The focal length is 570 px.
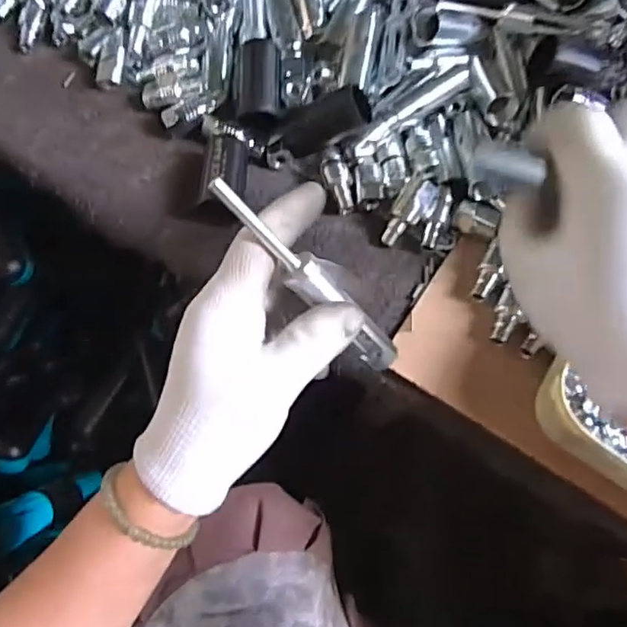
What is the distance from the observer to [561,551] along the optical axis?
0.803m

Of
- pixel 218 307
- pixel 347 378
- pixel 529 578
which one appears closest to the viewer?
pixel 218 307

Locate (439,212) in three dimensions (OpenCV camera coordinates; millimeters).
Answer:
(92, -74, 429)

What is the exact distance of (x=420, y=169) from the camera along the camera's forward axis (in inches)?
17.32

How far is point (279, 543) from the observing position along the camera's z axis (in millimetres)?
482

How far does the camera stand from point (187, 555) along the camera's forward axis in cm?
45.7

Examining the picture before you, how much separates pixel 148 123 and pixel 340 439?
1.916ft

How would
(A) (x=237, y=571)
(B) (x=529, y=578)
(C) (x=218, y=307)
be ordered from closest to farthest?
(C) (x=218, y=307) < (A) (x=237, y=571) < (B) (x=529, y=578)

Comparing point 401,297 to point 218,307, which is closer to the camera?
point 218,307

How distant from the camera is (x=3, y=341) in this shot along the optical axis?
562 mm

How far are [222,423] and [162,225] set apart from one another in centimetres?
20.9

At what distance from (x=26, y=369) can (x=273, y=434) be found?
0.481 m

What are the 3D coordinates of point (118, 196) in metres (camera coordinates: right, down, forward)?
(-0.147, -0.089, 0.426)

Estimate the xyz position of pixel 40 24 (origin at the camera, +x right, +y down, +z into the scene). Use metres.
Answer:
(-0.231, -0.244, 0.472)

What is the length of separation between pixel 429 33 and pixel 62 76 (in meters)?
0.298

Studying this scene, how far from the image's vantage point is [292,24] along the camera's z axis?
1.509 ft

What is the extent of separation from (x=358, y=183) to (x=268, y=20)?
0.160 metres

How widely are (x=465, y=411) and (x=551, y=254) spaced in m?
0.153

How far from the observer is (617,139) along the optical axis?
0.798 ft

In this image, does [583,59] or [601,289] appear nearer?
[601,289]

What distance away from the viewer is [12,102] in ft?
1.489

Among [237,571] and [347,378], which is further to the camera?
[237,571]

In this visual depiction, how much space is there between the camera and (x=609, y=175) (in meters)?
0.233
